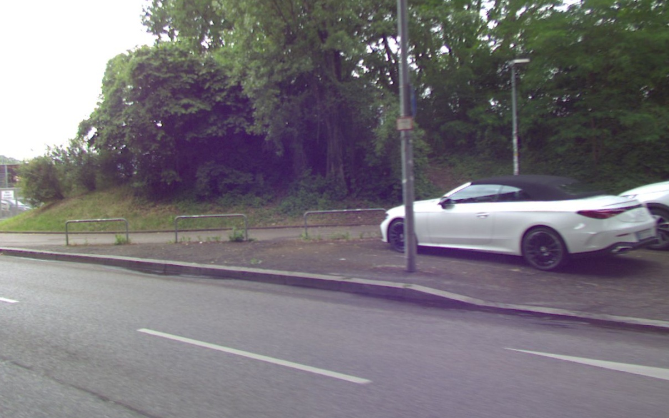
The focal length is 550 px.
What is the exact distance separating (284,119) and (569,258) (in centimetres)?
1089

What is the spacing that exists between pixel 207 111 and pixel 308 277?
11.2 m

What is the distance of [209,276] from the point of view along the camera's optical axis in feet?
34.2

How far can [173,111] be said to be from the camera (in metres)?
17.9

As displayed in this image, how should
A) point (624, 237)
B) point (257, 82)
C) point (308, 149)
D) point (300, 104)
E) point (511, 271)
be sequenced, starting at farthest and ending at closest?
1. point (308, 149)
2. point (300, 104)
3. point (257, 82)
4. point (511, 271)
5. point (624, 237)

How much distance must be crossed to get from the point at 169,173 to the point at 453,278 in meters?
13.0

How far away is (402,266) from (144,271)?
550 centimetres

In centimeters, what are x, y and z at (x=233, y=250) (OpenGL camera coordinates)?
(-233, -93, -1255)

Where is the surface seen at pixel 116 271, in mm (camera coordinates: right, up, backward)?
(-4693, -1309, -11557)

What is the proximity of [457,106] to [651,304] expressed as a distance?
1562 centimetres

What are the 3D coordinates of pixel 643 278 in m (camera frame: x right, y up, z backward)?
(4.25, -0.93, -8.34)

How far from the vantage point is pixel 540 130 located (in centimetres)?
2148

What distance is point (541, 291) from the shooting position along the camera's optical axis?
796 cm

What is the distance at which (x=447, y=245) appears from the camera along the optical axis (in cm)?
1042

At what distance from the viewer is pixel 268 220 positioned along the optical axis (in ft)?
58.1

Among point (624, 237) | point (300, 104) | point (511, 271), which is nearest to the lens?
point (624, 237)

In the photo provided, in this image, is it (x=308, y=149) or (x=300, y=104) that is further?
(x=308, y=149)

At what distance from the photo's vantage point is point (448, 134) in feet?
70.9

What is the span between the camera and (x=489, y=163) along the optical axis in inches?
804

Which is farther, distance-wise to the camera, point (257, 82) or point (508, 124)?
point (508, 124)

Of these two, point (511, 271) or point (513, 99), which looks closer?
point (511, 271)

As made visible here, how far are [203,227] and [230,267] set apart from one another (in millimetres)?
7542

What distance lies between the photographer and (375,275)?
8.95m
